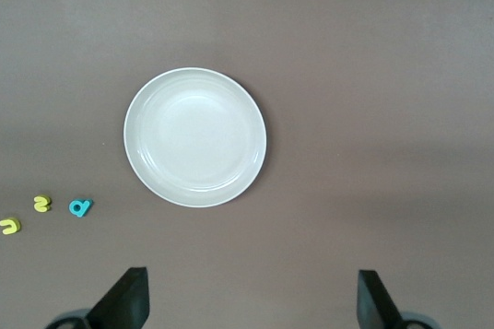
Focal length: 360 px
the plate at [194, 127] horizontal offset from tool tip: 107 millimeters to the left
tool tip to the plate along axis: 356 millimeters
